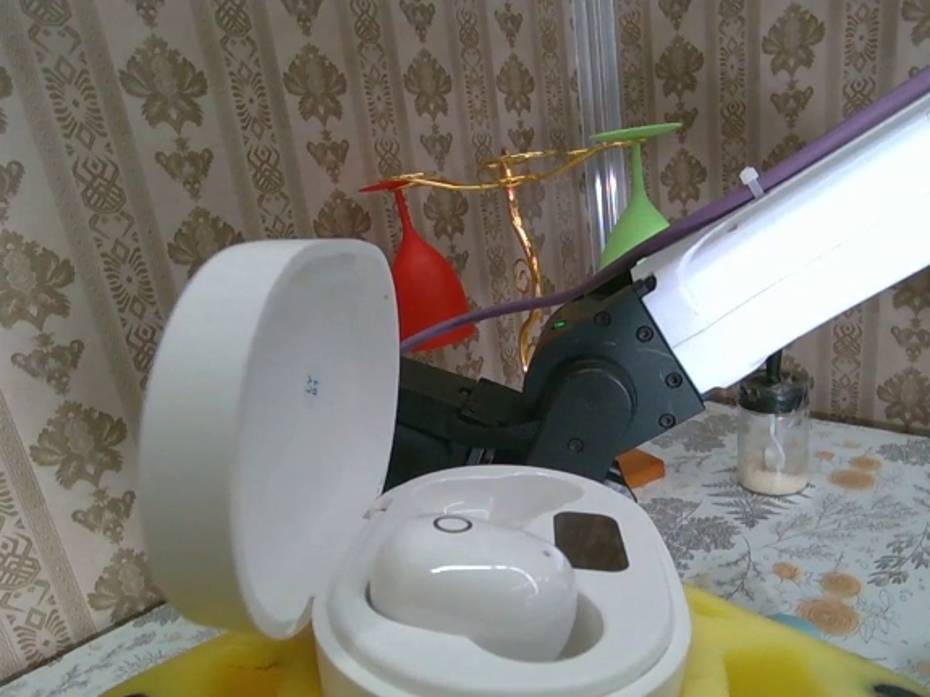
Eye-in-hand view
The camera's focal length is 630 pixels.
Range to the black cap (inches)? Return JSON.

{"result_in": 22.5}

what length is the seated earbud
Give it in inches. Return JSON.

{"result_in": 0.8}

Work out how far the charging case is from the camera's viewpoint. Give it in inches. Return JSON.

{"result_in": 2.6}

